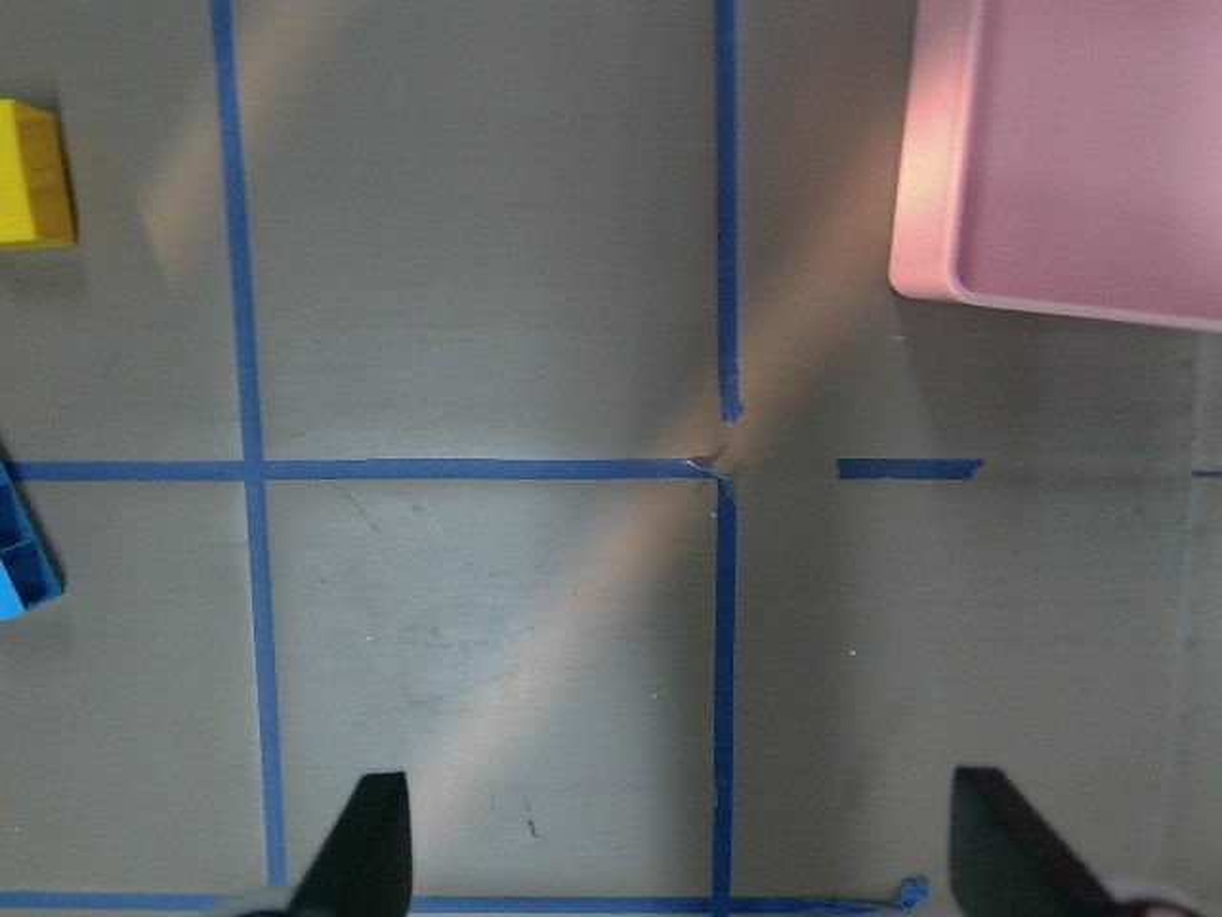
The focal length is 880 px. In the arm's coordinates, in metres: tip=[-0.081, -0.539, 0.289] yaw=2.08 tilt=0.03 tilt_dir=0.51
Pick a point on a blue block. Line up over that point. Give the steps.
Blue block: pixel (27, 577)
Where the gripper would land: (640, 498)
Error right in the image ≈ -0.311 m
Error up in the image ≈ -0.036 m
Image right, in the arm's axes = (cos(yaw), sin(yaw)) = (cos(2.08), sin(2.08)) = (-0.487, 0.873)
Image up, in the arm's axes = (-sin(yaw), cos(yaw)) = (-0.873, -0.487)
Move = error right × image right + error up × image up = -0.311 × (-0.487, 0.873) + (-0.036) × (-0.873, -0.487) = (0.183, -0.254) m
Target = tip + move = (-0.081, -0.539) + (0.183, -0.254) = (0.102, -0.793) m
Distance to move = √(0.183² + (-0.254)²) = 0.313 m
Lined up already (within 0.02 m)? 0.313 ≥ 0.02, so no
